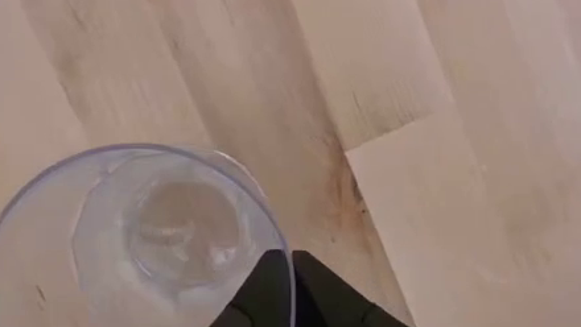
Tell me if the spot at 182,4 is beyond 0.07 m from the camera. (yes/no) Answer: Yes
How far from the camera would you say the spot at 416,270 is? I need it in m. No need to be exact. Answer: 0.18
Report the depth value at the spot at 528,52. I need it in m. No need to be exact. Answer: 0.17
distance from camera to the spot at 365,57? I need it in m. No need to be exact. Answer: 0.17
